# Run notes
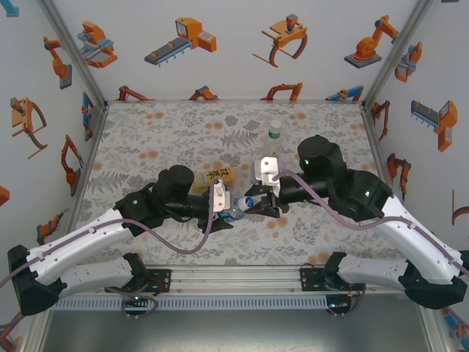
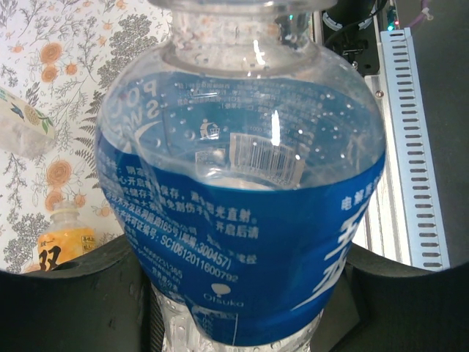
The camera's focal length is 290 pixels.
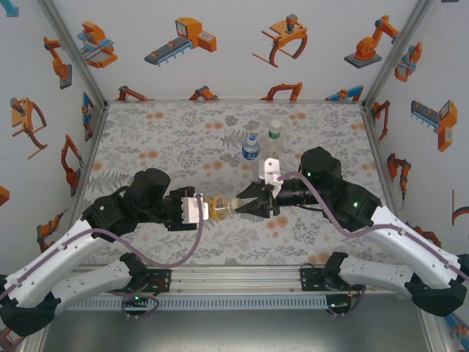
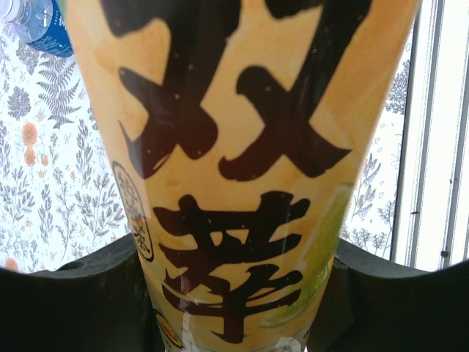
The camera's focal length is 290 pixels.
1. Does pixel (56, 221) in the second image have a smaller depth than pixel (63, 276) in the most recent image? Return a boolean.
False
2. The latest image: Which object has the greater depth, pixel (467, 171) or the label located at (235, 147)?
Pixel (467, 171)
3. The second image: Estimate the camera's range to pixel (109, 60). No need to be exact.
18 in
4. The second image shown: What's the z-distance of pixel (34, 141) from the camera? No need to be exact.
16 in
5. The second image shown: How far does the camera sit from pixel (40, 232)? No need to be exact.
16 in
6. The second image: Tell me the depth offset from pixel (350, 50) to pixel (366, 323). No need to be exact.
-13 in
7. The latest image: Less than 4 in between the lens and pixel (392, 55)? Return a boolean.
True
